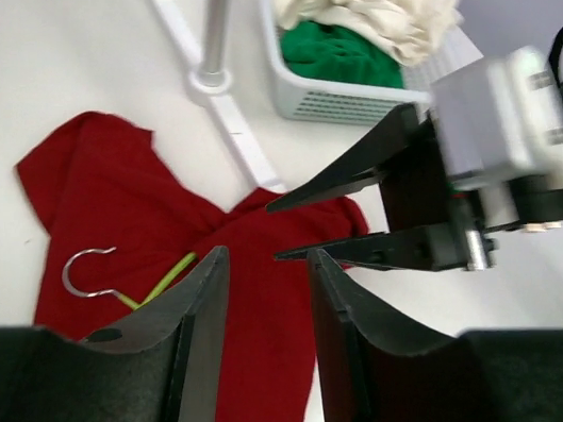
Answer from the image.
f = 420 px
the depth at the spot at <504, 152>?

About 132 millimetres.

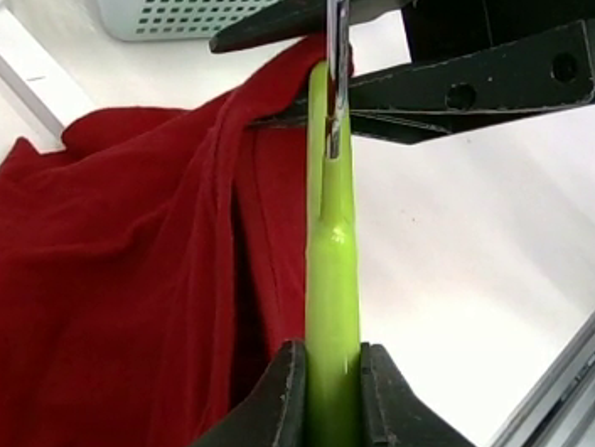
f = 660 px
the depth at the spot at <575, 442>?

About 470 millimetres.

